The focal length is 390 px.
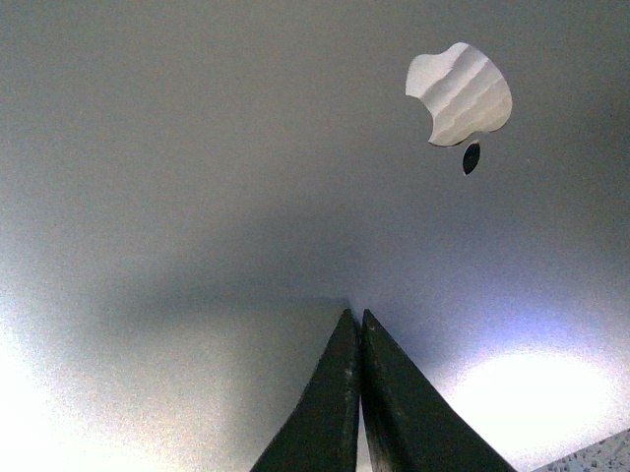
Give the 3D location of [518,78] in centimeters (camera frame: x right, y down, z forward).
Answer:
(5.6, -4.5, 10.7)

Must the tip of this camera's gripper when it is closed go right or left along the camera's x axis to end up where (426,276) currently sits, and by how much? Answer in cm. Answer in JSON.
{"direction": "right", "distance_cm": 2.1}

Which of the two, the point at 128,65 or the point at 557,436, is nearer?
the point at 128,65

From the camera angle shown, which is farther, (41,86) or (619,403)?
(619,403)

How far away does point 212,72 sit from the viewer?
0.092m

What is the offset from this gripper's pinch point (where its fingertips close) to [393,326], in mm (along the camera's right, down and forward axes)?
(12, 1, 2)

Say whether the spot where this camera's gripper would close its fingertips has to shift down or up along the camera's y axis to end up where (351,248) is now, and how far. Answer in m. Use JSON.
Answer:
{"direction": "up", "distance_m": 0.020}

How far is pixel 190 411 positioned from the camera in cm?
9.5

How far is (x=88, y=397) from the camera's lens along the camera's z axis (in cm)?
9.0

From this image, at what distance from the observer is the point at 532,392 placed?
0.360ft

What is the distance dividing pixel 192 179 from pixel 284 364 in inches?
1.99

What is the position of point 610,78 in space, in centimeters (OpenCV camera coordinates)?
(8.5, -4.8, 11.2)

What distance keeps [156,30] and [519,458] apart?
146 millimetres

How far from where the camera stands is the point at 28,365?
8.7cm

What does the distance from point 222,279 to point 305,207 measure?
2.7cm

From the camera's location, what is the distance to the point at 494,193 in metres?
0.107

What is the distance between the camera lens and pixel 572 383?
0.112 metres

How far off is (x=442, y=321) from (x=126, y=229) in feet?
0.272

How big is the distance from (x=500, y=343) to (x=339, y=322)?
5.0 cm

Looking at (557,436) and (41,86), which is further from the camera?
(557,436)

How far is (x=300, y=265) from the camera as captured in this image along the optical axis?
98 mm

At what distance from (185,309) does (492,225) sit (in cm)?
8.3

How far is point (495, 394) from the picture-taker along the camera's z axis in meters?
0.108

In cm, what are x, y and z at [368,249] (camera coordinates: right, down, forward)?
(1.4, 0.2, 10.1)

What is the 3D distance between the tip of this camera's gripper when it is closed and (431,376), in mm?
28
